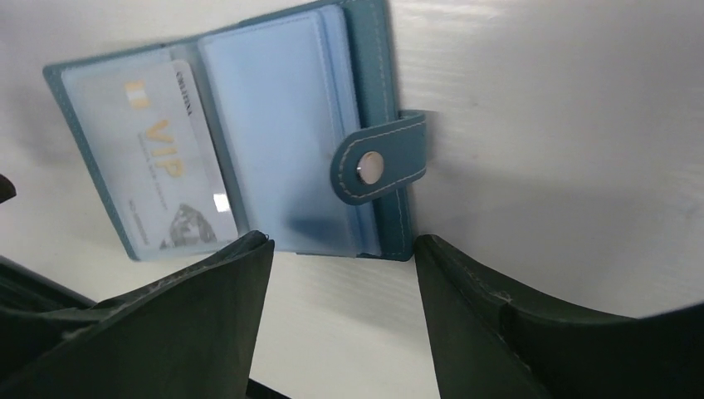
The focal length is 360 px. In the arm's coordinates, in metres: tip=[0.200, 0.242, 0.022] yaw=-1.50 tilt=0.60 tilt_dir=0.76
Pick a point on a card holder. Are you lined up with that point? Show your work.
Card holder: pixel (294, 129)
Going straight down, the gripper lands at: (345, 239)
Offset right in the image ≈ -0.021 m
Offset up in the image ≈ 0.046 m
Image right, in the arm's axes = (cos(yaw), sin(yaw)) = (cos(-1.50), sin(-1.50)) = (0.071, -0.997)
Image up, in the arm's axes = (-sin(yaw), cos(yaw)) = (0.997, 0.071)
Move = offset right × image right + offset up × image up = -0.021 × (0.071, -0.997) + 0.046 × (0.997, 0.071) = (0.044, 0.024) m
New position = tip + move = (0.200, 0.242) + (0.044, 0.024) = (0.244, 0.266) m
Length of the move = √(0.044² + 0.024²) = 0.050 m
Lined up (within 0.02 m)? 0.050 ≥ 0.02, so no
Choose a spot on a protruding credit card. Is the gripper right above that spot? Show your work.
Protruding credit card: pixel (138, 107)
Going straight down, the gripper lands at: (345, 239)
Offset right in the image ≈ -0.097 m
Offset up in the image ≈ 0.049 m
Image right, in the arm's axes = (cos(yaw), sin(yaw)) = (cos(-1.50), sin(-1.50)) = (0.071, -0.997)
Image up, in the arm's axes = (-sin(yaw), cos(yaw)) = (0.997, 0.071)
Move = offset right × image right + offset up × image up = -0.097 × (0.071, -0.997) + 0.049 × (0.997, 0.071) = (0.042, 0.100) m
New position = tip + move = (0.200, 0.242) + (0.042, 0.100) = (0.242, 0.342) m
Length of the move = √(0.042² + 0.100²) = 0.108 m
Lined up (within 0.02 m)? 0.108 ≥ 0.02, so no
